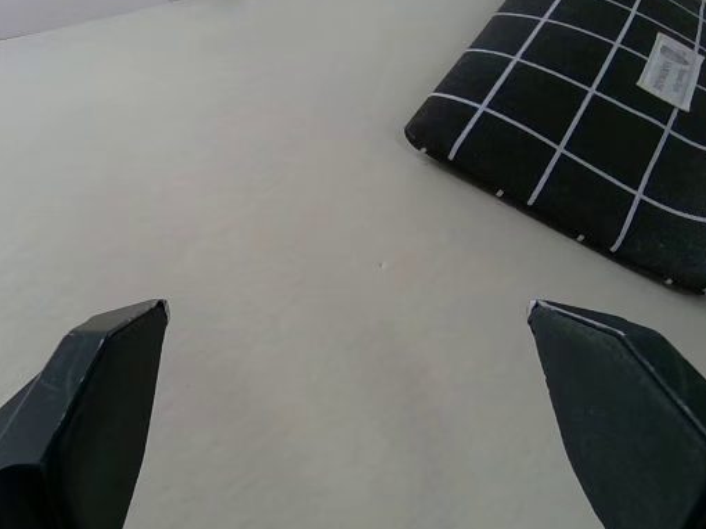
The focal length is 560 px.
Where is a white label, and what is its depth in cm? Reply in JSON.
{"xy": [670, 74], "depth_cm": 27.9}
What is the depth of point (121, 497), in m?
0.077
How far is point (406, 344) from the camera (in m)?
0.187
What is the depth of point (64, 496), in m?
0.063
